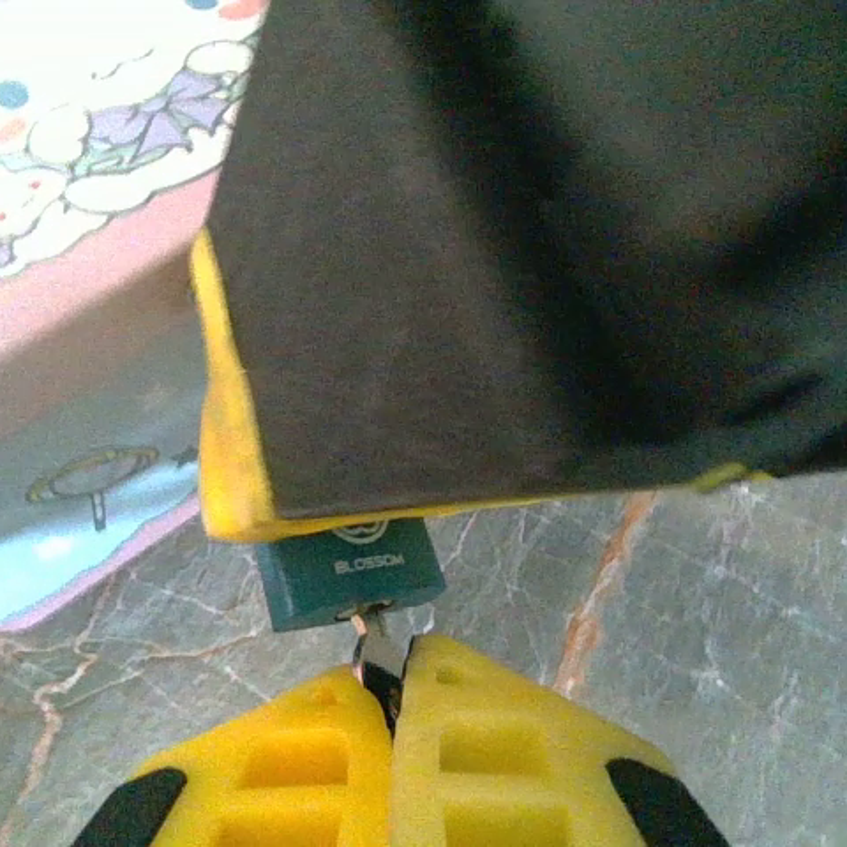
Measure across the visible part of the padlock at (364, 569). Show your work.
Physical size ≈ 2.2 cm
Endpoints: (265, 591), (434, 554)
Size in the image = √((434 - 265)² + (591 - 554)²) = 173 px
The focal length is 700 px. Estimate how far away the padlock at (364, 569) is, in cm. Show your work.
Depth = focal length · physical size / size in the image = 700 · 2.2 / 173 = 8.9 cm
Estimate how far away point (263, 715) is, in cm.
7.4
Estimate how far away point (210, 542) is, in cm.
15.3
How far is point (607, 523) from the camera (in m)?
0.15
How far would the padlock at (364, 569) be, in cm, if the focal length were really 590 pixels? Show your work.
Depth = focal length · physical size / size in the image = 590 · 2.2 / 173 = 7.5 cm
